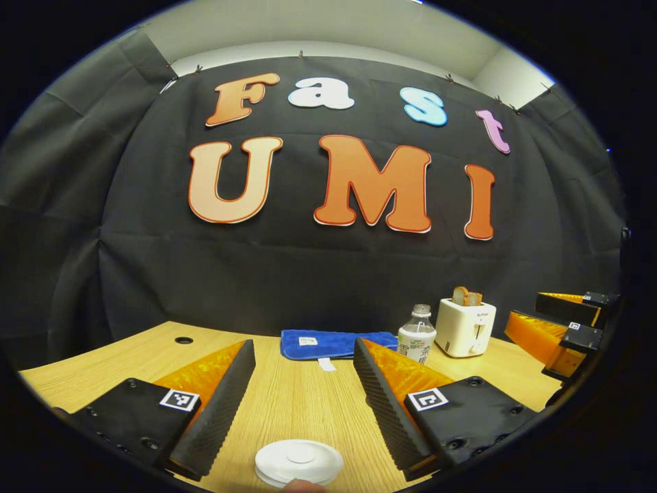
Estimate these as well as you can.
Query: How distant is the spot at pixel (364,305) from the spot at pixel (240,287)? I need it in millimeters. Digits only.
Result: 392
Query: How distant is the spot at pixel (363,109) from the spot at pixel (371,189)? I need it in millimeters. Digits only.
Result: 374
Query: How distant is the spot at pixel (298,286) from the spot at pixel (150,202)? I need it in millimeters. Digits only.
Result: 615
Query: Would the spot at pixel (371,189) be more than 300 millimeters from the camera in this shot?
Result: Yep.
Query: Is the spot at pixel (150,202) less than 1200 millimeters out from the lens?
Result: Yep.
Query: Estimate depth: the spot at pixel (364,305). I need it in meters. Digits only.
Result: 0.647
